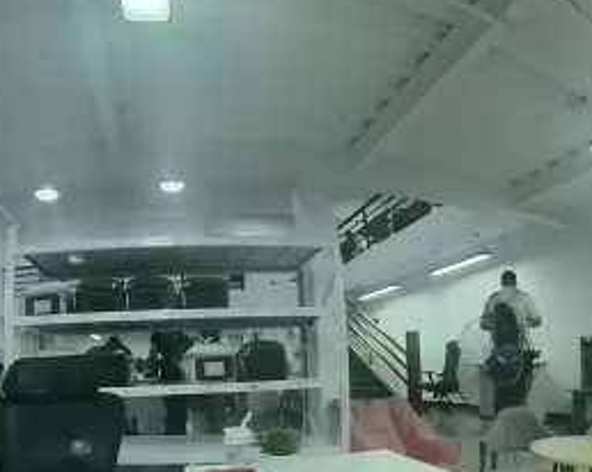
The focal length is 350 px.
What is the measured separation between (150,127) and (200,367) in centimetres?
176.3

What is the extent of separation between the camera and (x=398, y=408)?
2.365m

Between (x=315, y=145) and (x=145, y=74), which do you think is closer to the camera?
(x=145, y=74)

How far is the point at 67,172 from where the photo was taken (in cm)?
242.3

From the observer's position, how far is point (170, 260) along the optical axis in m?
2.146

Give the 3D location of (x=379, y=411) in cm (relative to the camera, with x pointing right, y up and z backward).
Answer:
(66.9, -120.9, -236.6)

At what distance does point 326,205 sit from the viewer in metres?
2.974

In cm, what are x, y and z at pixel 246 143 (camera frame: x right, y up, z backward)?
(-36.6, 74.5, -289.2)

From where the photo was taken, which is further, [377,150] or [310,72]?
[377,150]

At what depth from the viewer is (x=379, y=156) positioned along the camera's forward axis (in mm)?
3282

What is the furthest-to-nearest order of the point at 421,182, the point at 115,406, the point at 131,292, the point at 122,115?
the point at 421,182 > the point at 122,115 > the point at 131,292 > the point at 115,406

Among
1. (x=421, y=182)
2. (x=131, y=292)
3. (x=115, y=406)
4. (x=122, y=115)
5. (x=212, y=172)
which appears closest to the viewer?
(x=115, y=406)

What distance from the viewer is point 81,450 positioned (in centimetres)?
80.2

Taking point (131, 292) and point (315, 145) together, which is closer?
point (131, 292)

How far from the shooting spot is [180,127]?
8.385 feet

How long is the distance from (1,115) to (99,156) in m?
0.781

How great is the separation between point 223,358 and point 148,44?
1820mm

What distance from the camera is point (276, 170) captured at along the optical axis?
293.8 centimetres

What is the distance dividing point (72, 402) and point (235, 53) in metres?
2.023

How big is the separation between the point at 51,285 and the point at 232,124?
1710mm

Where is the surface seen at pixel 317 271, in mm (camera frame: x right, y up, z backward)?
(159, -249, -2593)

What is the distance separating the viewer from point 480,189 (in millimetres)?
3695

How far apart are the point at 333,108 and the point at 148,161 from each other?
4.610ft
